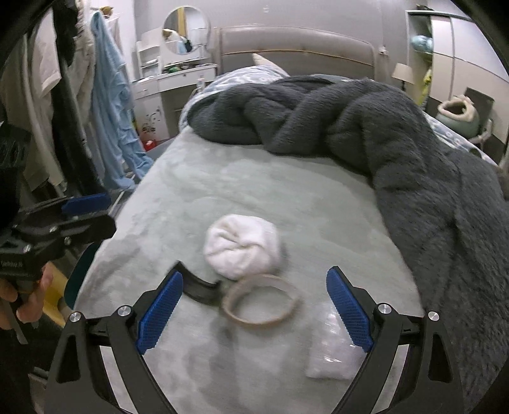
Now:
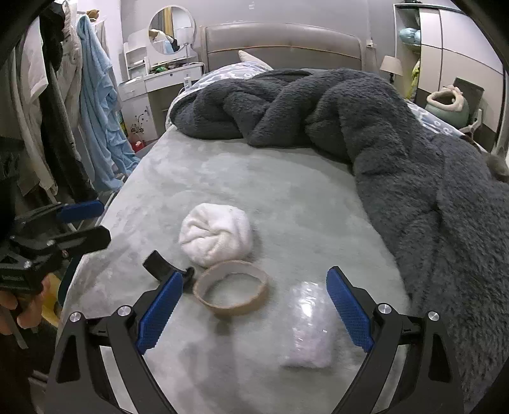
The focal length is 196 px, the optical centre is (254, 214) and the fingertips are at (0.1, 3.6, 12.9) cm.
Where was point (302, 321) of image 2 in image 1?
[331, 335]
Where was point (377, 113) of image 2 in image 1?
[401, 128]
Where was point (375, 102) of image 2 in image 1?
[399, 117]
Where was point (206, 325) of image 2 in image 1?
[234, 338]
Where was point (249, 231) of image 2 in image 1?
[279, 246]
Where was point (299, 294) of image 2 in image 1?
[328, 309]
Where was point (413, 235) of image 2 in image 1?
[432, 252]
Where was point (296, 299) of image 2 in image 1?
[326, 313]
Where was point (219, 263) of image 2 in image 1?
[248, 276]
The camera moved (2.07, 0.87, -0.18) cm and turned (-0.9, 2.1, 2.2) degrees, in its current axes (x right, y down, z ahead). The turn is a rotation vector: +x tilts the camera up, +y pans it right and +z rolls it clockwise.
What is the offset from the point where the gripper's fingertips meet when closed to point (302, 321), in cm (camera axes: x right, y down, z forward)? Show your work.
In image 1: (331, 335)
Lens distortion: too large to triangulate
Estimated depth ≈ 11.0 cm
Right of the camera ≈ 3.1 cm
Down from the camera ≈ 6.9 cm
Offset = (right, down, depth) - fingertips = (3.1, 6.9, 11.0) - (0.1, 3.6, 12.9) = (3.0, 3.3, -1.9) cm
Between the fingers? no
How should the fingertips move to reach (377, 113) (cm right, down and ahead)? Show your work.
In image 1: (401, 128)
Lens distortion: too large to triangulate
Estimated depth ≈ 18.7 cm
Right of the camera ≈ 15.7 cm
Down from the camera ≈ -12.9 cm
Offset = (right, down, depth) - fingertips = (15.7, -12.9, 18.7) - (0.1, 3.6, 12.9) = (15.6, -16.5, 5.8) cm
Between the fingers? no
